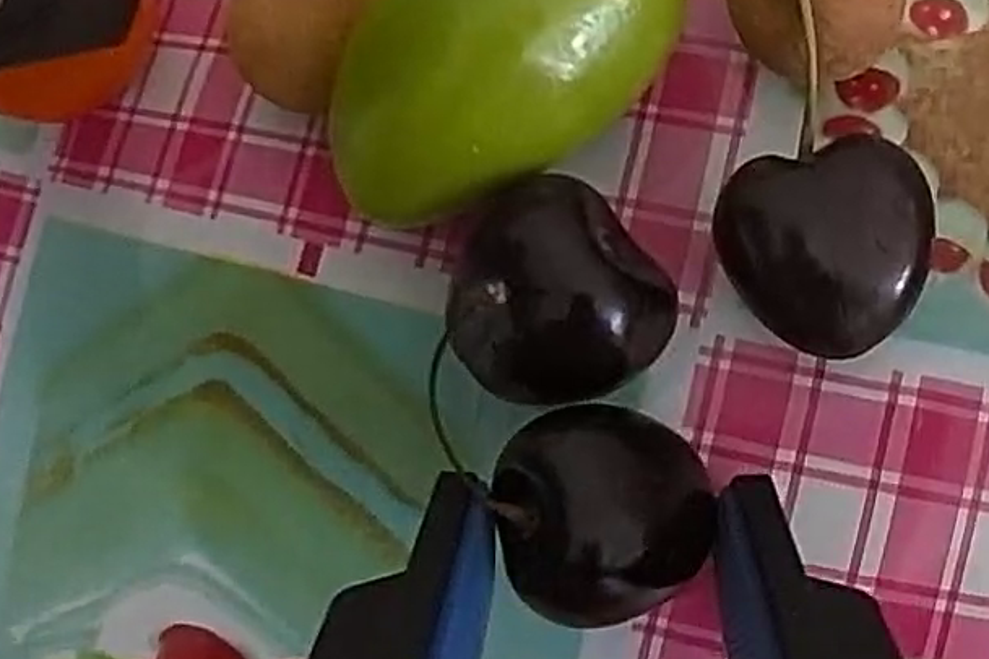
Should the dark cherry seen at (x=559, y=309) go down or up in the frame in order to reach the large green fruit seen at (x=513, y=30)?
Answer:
up
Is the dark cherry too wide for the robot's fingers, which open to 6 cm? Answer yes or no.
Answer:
no
